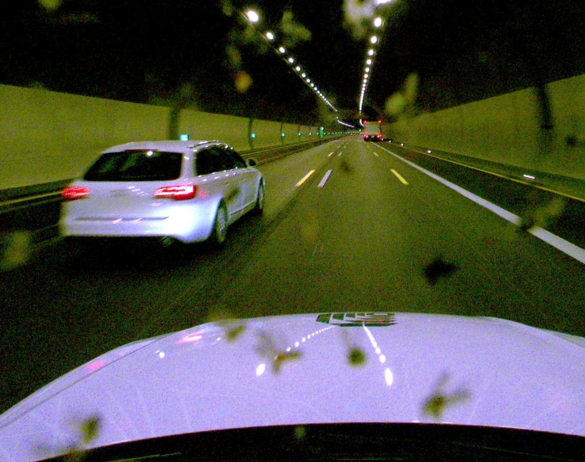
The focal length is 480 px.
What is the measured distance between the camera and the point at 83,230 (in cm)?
472

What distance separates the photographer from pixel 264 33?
27034mm

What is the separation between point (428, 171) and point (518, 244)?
12.5 m

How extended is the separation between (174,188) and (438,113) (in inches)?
1327

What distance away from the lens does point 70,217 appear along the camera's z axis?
4799mm

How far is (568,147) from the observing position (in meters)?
13.9

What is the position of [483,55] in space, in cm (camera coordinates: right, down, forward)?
(819, -721, 1880)

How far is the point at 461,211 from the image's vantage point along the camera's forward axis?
29.8 ft

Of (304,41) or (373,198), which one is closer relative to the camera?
(373,198)

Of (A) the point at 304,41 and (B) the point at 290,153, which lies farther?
(B) the point at 290,153

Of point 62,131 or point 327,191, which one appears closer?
point 327,191

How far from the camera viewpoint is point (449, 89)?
2789 cm

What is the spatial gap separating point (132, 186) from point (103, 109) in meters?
16.6

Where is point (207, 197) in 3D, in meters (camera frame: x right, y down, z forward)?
(-1.01, -0.43, 6.17)

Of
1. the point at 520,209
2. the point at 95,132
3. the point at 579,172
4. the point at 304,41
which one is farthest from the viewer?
the point at 304,41

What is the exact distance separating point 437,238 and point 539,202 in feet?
14.7

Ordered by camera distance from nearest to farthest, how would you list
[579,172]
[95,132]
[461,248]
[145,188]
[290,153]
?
1. [145,188]
2. [461,248]
3. [579,172]
4. [95,132]
5. [290,153]

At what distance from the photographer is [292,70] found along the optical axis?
42830 mm

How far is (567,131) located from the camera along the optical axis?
13.9 metres

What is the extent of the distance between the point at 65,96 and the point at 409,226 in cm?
1411

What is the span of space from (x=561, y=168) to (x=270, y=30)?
18726 millimetres

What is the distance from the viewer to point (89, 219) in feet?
15.7

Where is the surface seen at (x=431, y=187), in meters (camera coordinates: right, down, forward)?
(3.89, -1.16, 13.09)
